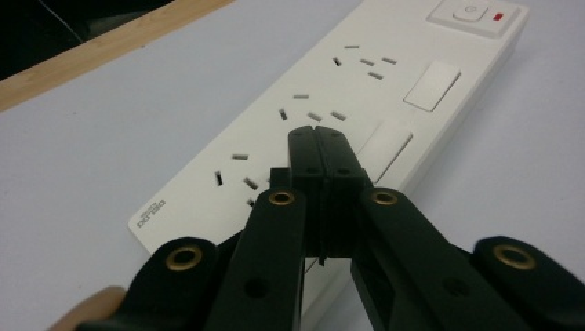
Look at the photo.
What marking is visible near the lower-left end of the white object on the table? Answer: Small grey lettering is printed near that end of the object.
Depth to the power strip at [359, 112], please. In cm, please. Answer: About 14.2cm.
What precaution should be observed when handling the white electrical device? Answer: Keep metal tips out of the slots.
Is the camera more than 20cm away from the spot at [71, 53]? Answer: Yes.
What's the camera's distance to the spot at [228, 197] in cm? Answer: Maybe 13.1cm.
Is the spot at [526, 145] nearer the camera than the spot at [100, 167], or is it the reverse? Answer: That would be the spot at [526, 145].
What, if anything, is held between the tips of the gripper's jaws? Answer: Nothing visible; the jaws appear closed.
